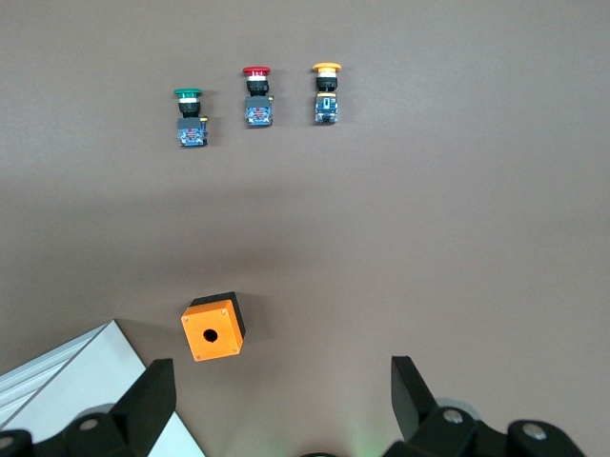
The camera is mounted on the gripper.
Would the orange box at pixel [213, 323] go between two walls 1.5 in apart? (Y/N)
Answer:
N
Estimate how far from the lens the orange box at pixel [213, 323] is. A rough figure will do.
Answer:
~55 cm
